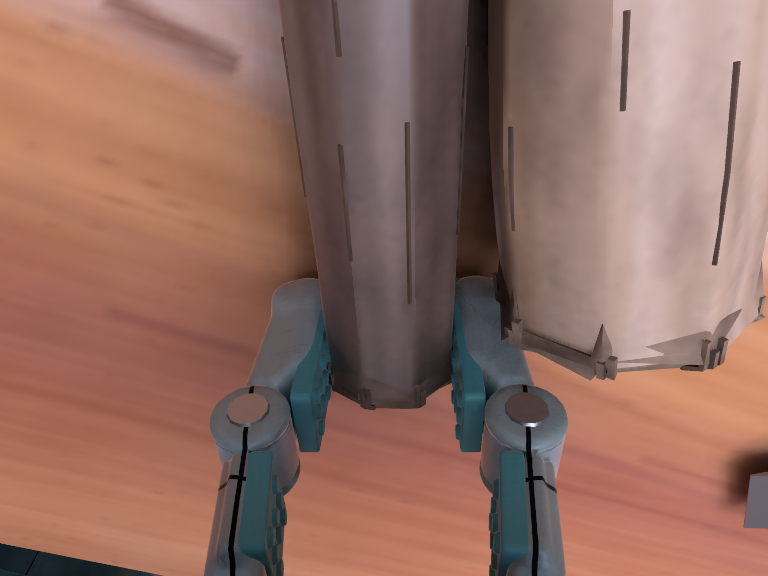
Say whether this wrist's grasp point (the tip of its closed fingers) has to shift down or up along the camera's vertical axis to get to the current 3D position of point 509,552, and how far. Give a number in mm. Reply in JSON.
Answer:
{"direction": "down", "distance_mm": 23}

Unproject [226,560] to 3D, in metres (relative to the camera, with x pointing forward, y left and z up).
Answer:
(0.077, 0.021, -0.036)

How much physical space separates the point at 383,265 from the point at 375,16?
36 mm

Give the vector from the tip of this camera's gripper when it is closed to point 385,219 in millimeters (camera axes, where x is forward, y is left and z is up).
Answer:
(-32, 1, 21)

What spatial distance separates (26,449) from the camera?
0.558 feet

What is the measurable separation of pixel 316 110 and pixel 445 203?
0.024m

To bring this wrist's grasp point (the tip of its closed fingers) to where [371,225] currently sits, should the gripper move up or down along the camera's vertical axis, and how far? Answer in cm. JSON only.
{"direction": "up", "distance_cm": 2.0}

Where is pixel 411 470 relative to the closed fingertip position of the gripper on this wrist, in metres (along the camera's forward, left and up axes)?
(0.052, -0.007, -0.042)

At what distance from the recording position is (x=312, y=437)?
0.341ft

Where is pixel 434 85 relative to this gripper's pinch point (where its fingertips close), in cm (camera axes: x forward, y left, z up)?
(-4.1, -0.5, 3.8)

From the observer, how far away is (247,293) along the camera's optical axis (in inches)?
5.30

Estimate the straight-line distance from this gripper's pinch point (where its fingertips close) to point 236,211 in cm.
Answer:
4.1

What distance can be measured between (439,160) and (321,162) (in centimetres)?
1.7

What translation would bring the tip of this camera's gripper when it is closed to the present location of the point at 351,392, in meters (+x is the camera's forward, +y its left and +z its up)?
(-0.009, 0.008, -0.009)

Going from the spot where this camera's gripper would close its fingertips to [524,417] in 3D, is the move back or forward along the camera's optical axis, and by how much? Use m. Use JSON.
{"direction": "back", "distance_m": 0.029}

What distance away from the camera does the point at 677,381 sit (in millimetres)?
148

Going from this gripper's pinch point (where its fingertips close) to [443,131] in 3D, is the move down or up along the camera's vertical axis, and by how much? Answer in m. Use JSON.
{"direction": "up", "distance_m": 0.033}

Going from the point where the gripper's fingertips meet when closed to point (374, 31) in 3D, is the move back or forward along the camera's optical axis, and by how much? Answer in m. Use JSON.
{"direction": "back", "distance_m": 0.047}

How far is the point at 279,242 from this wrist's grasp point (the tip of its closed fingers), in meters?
0.032

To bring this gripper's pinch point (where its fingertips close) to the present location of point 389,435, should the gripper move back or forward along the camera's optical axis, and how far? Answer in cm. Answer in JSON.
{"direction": "forward", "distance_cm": 4.3}
